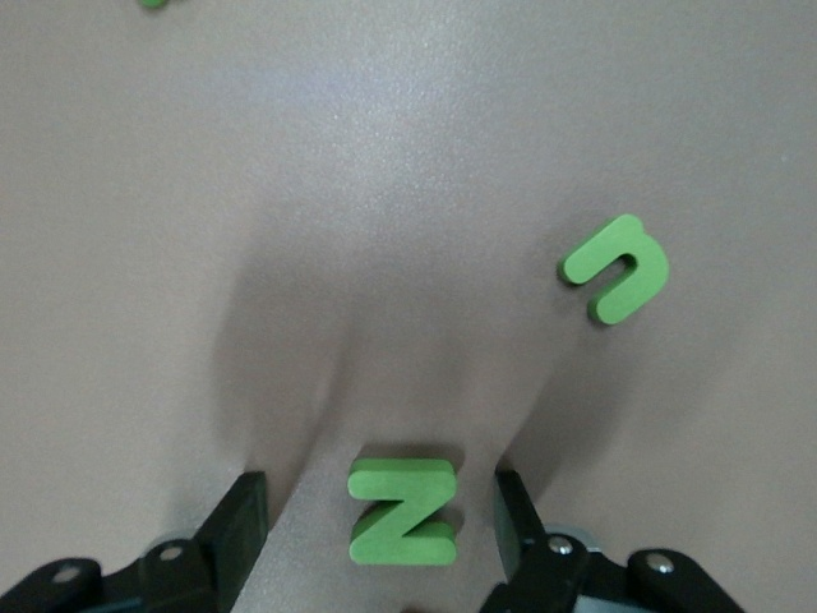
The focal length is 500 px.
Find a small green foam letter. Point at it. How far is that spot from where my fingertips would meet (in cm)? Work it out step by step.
Where the fingertips would meet: at (378, 488), depth: about 16.4 cm
Small green foam letter: at (410, 488), depth: about 14.1 cm
Ahead = object depth - fingertip depth = 14.1 - 16.4 = -2.3 cm
Right of the fingertips: about 1.1 cm
Down from the fingertips: about -0.8 cm
Distance = sqrt(ahead^2 + right^2 + down^2) = sqrt((-2.3)^2 + 1.1^2 + (-0.8)^2) = 2.7 cm
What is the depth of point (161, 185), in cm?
13.7
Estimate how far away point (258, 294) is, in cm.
14.1
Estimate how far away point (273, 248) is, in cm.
13.9
